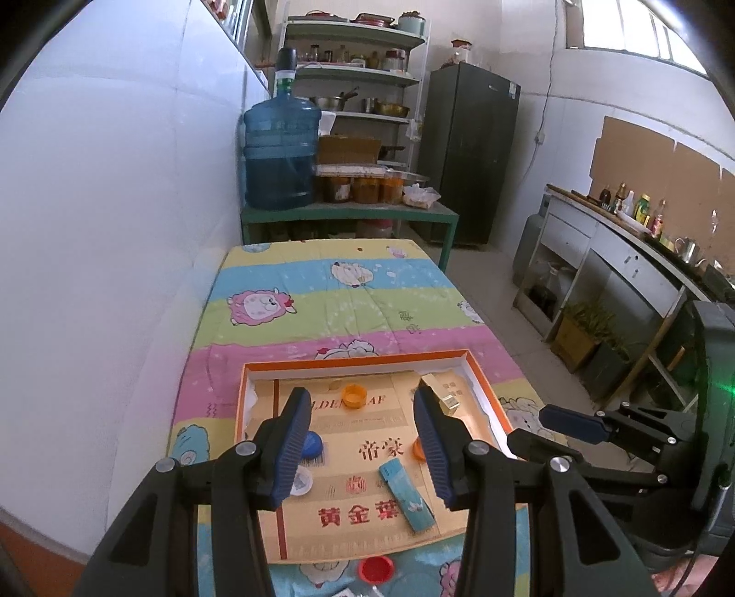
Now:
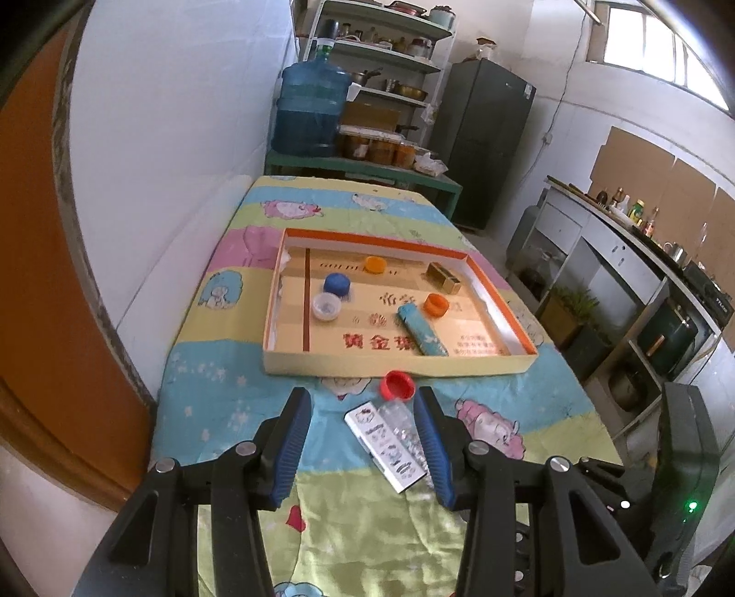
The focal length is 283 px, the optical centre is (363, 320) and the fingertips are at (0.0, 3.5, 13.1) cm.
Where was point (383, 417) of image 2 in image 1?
out of view
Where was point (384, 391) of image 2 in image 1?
[362, 578]
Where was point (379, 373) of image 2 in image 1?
[358, 556]
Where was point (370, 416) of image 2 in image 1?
out of view
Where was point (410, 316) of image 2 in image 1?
[393, 478]
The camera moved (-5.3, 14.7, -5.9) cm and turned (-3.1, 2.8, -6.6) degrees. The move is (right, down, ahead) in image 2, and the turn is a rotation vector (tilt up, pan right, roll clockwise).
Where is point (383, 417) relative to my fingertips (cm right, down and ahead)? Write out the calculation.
Same point in image 1: out of view, so can't triangulate
Depth by eye ≈ 21.7 cm
Right of the camera ≈ 1.6 cm
Down from the camera ≈ 7.7 cm
Offset = (right, down, depth) - fingertips = (1.6, 7.7, 21.7) - (0.0, 3.5, 13.1) = (1.6, 4.2, 8.6) cm
Would closing now pinch that exact spot? no
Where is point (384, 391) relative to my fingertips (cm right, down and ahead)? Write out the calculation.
Same point in image 1: (362, 578)
Lens distortion: too large to triangulate
Depth by eye ≈ 23.6 cm
Right of the camera ≈ 1.8 cm
Down from the camera ≈ 6.1 cm
Offset = (right, down, depth) - fingertips = (1.8, 6.1, 23.6) - (0.0, 3.5, 13.1) = (1.8, 2.6, 10.5) cm
Would closing now pinch that exact spot? no
